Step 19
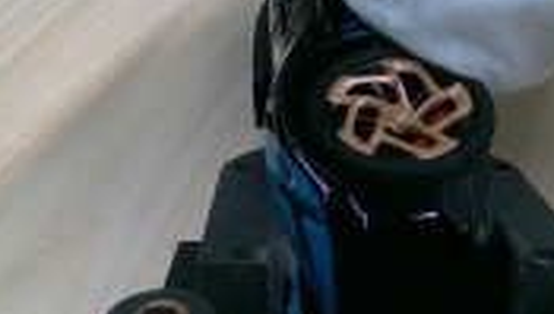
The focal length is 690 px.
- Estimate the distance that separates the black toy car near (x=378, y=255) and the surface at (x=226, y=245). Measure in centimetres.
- 1.7 centimetres
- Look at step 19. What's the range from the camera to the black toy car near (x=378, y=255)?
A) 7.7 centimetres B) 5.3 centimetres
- A) 7.7 centimetres
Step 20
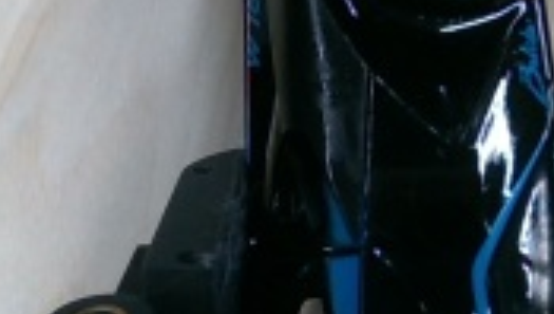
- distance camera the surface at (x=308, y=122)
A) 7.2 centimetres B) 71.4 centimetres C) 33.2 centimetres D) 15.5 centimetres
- A) 7.2 centimetres
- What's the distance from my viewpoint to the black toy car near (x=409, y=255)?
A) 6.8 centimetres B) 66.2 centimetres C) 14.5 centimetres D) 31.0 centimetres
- A) 6.8 centimetres
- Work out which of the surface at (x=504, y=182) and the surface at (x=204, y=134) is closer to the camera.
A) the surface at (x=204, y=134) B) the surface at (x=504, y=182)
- B) the surface at (x=504, y=182)
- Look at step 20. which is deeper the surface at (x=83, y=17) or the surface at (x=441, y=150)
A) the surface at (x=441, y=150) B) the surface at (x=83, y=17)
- B) the surface at (x=83, y=17)
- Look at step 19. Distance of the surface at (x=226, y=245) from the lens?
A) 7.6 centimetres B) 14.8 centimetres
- A) 7.6 centimetres
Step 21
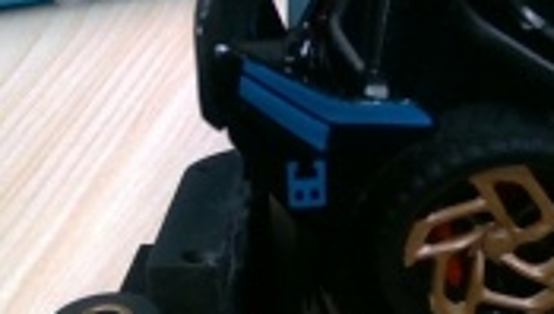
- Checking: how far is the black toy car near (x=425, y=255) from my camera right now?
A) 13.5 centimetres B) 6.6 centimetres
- B) 6.6 centimetres
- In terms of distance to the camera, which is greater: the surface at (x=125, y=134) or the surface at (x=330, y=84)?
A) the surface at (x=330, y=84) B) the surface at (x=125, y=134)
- B) the surface at (x=125, y=134)
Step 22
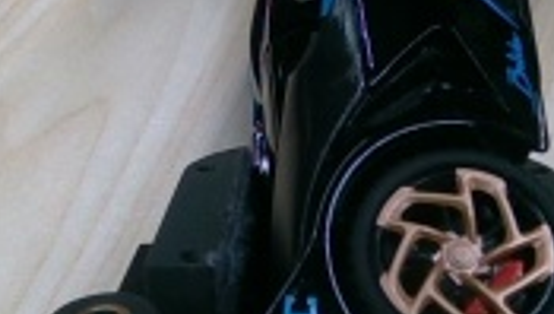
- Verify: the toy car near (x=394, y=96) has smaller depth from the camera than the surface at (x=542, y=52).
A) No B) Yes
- B) Yes
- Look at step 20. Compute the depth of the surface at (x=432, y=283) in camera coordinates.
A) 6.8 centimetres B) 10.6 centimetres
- A) 6.8 centimetres
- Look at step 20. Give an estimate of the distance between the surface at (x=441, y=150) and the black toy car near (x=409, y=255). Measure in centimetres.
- 1.1 centimetres
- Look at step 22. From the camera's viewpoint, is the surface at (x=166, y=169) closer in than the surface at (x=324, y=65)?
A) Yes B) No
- B) No
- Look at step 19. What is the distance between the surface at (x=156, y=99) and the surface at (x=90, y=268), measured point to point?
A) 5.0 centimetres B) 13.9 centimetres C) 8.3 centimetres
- A) 5.0 centimetres
